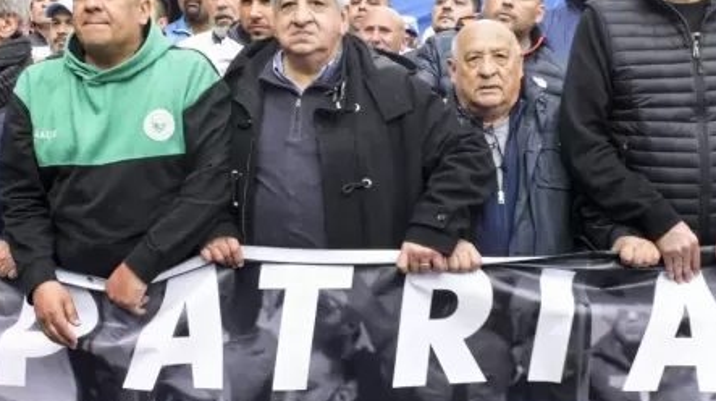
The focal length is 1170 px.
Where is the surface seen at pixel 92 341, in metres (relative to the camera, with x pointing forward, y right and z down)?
(3.56, -0.79, 0.42)

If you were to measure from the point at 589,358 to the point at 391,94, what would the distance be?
38.1 inches

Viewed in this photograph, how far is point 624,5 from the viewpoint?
349 centimetres

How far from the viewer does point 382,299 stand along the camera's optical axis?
11.4 feet

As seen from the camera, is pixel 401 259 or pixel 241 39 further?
pixel 241 39

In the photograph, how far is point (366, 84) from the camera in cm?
348

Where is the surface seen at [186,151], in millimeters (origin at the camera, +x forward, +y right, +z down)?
(3457, -505, -147)

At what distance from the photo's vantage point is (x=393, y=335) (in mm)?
3470

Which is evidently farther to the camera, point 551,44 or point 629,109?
point 551,44

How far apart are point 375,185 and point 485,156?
13.4 inches

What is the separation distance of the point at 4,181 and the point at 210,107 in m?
0.66

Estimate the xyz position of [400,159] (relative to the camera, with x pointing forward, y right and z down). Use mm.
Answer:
(3472, 126, -124)

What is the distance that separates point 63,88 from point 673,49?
1.83 metres

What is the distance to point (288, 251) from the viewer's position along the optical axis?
11.4ft

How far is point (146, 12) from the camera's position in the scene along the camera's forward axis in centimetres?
358

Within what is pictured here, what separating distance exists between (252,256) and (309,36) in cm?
67

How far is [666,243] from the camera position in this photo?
331 centimetres

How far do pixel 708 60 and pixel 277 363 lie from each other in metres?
1.56

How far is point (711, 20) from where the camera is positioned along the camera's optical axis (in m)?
3.44

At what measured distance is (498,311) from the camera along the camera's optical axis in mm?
3458

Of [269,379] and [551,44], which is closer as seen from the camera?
[269,379]
